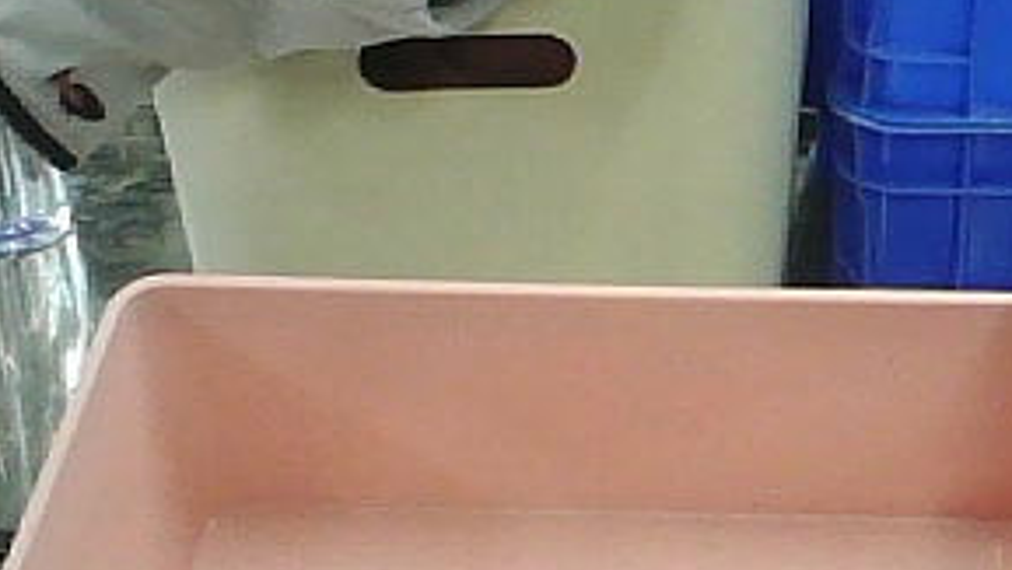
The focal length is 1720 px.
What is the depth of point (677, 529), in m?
0.557
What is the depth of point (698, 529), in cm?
55.7
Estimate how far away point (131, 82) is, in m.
0.564
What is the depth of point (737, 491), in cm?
55.5
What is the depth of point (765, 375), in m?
0.518
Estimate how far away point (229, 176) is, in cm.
63.3
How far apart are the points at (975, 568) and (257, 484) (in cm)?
23.0
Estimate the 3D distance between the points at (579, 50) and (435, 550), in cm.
18.4
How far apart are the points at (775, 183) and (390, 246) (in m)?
0.148
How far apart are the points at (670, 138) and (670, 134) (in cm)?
0.1
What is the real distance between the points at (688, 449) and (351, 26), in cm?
16.6
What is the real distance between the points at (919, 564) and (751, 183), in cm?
17.2
